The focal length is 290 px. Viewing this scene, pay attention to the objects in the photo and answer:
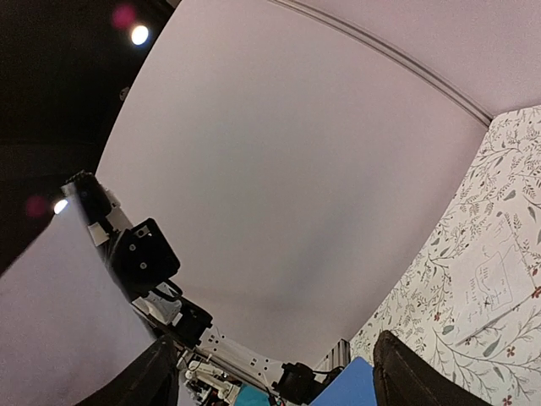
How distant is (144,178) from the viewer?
787mm

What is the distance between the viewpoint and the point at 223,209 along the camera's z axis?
755 mm

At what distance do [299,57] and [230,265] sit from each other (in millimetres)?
580

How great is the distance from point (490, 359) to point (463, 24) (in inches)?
20.57

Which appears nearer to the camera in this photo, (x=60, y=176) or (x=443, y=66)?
(x=443, y=66)

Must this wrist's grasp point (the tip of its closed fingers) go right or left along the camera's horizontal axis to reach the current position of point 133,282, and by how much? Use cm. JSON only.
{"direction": "left", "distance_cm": 12.9}

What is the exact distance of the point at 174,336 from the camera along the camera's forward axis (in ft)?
1.862

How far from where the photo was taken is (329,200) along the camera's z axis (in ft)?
2.307

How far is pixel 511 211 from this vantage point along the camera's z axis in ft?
1.194

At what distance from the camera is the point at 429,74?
1.969ft

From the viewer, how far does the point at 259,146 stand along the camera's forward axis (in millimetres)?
716

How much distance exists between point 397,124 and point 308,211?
31.3 cm

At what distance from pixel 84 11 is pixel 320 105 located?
7.648ft

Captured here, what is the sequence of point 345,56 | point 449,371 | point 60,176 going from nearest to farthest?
point 449,371, point 345,56, point 60,176

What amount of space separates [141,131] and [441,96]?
0.831 m

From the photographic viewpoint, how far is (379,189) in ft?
2.224

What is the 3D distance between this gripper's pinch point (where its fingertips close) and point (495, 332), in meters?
0.363

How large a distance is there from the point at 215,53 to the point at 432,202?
69.2cm

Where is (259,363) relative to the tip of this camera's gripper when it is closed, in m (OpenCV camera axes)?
(-0.029, 0.295, 0.462)

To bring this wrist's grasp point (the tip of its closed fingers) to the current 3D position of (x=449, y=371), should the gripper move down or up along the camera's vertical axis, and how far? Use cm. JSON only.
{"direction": "down", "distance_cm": 19.1}

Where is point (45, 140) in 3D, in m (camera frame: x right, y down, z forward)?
(-1.996, -0.535, 1.960)

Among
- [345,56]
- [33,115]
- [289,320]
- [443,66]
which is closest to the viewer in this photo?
[443,66]

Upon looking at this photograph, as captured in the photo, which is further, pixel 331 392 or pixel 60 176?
pixel 60 176

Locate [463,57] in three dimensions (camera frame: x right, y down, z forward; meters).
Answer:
(0.394, -0.297, 0.452)

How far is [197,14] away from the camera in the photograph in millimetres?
694

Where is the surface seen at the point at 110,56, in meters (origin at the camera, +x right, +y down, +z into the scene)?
(-1.505, -1.353, 2.164)

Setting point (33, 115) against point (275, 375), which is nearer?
point (275, 375)
